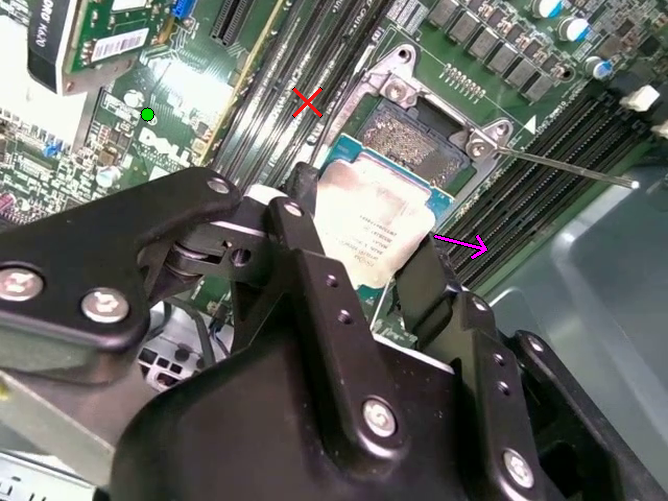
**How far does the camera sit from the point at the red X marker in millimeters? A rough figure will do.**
186

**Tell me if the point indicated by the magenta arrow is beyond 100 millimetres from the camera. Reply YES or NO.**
YES.

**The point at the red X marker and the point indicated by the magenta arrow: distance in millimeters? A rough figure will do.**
121

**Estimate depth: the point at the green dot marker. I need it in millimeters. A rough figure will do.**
196

